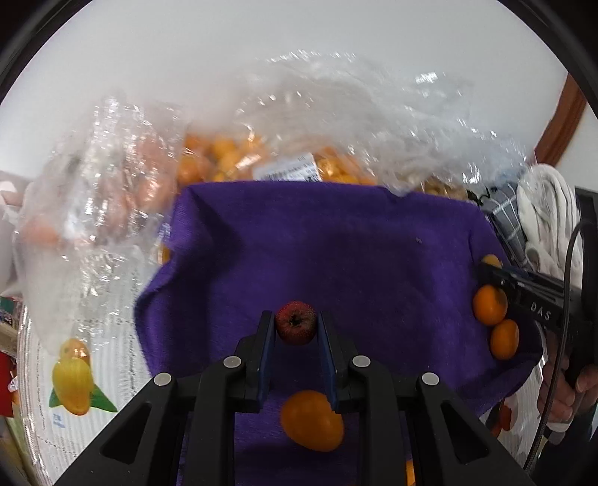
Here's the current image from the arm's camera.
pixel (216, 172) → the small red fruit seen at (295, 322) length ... 14.6 cm.
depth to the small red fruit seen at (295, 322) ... 11.1 cm.
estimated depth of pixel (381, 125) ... 19.9 cm.
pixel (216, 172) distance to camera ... 18.2 cm.
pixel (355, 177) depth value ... 19.6 cm.
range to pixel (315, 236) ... 19.0 cm.
